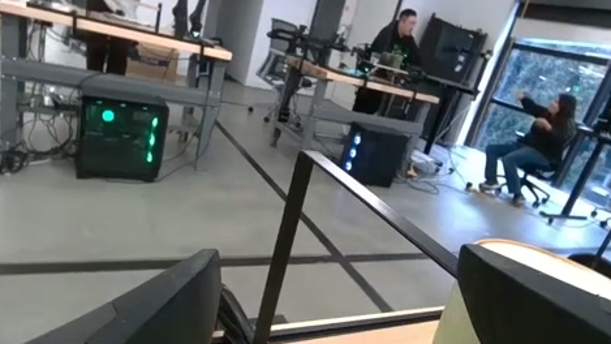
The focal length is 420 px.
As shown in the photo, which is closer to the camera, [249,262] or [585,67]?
[249,262]

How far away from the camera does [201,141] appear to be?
2.85 meters

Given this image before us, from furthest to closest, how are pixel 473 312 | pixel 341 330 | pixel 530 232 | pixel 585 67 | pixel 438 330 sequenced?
pixel 585 67, pixel 530 232, pixel 341 330, pixel 438 330, pixel 473 312

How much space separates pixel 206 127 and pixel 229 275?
126.6 cm

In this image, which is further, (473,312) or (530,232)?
(530,232)

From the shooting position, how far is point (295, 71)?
3.67 meters

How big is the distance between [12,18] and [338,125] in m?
2.53

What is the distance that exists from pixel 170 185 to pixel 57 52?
1094 millimetres

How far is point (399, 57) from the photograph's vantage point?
3.56 meters

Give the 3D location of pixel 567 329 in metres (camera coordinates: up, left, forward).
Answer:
(-0.025, -0.042, 0.067)

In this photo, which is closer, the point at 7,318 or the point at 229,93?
the point at 7,318

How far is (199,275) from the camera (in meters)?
0.09

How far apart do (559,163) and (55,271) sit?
13.144 ft

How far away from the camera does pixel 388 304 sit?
197.3 centimetres

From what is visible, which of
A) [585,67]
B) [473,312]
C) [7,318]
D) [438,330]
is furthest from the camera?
[585,67]

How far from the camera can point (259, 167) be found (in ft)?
10.83

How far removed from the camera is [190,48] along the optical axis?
8.114 ft

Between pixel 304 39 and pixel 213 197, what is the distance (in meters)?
1.67

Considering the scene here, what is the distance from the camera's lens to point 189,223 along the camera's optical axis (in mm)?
2182

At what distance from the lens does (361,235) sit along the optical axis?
2.62m

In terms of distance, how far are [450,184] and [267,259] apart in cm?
266.8

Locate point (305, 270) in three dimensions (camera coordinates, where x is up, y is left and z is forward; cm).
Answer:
(-48.5, 0.1, 206.0)

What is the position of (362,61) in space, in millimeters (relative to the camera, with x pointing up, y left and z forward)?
(892, -464, 3481)
